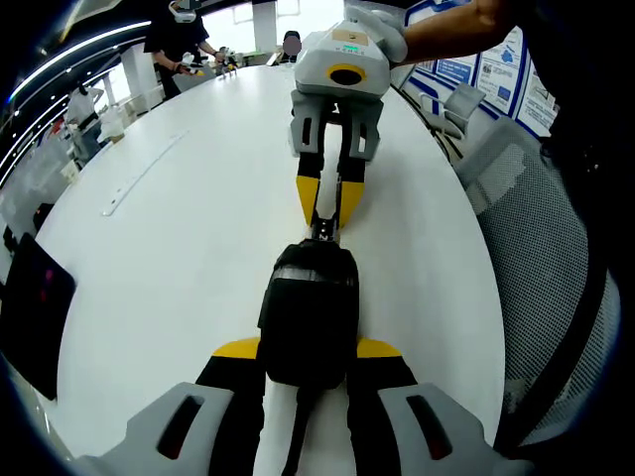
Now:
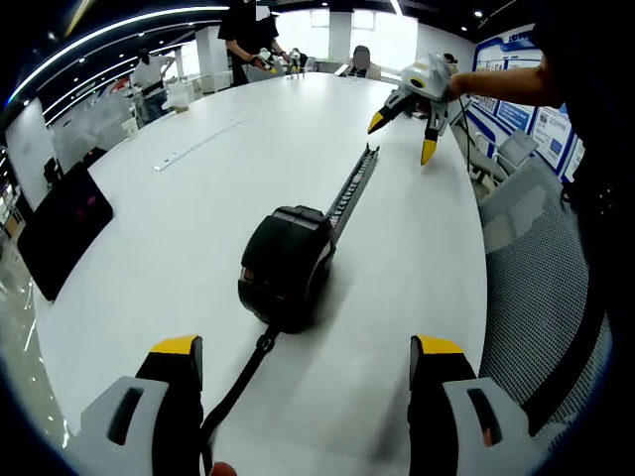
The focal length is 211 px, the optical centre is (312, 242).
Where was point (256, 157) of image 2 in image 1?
[209, 173]
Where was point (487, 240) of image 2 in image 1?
[473, 207]
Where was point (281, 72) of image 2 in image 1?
[211, 75]
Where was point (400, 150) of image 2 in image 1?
hidden
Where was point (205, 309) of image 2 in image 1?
hidden
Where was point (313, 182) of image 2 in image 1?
[284, 190]
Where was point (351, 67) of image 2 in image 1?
[282, 55]
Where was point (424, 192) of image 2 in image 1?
[404, 173]
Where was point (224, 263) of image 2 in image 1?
[217, 320]
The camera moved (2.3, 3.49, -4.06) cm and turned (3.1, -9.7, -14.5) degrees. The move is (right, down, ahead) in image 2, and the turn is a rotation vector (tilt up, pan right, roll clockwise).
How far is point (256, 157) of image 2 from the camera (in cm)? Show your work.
Same point in image 1: (209, 173)
Lens distortion: too large to triangulate
Estimated depth ≈ 34.9 cm
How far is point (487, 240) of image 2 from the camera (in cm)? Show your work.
Same point in image 1: (473, 207)
Lens distortion: too large to triangulate
Estimated depth ≈ 28.2 cm
